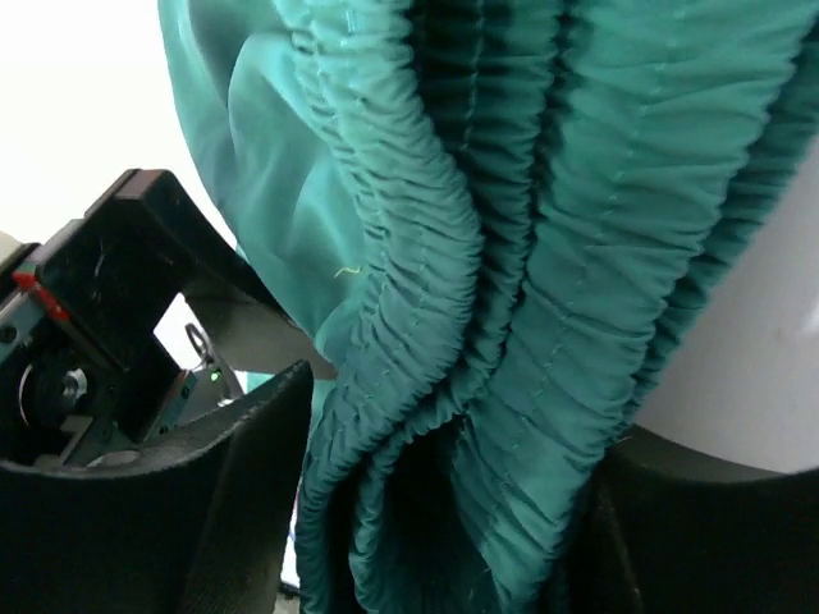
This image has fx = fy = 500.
How far is the fingertip position from the bunched elastic waistband located at [512, 256] (centimetres)? Roughly is fine. Just the number. 7
